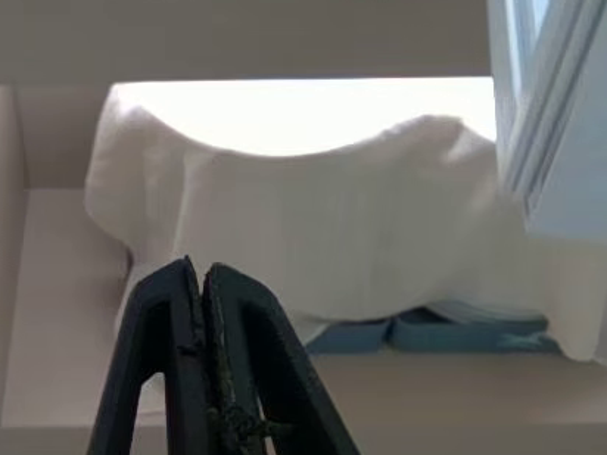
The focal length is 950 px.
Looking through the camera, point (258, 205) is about eight hundred forty-five millimetres away.
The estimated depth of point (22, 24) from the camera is five hundred eighty millimetres.
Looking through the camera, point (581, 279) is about nine hundred six millimetres away.
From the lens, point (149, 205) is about nine hundred one millimetres away.
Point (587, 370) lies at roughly one thousand twelve millimetres from the camera.
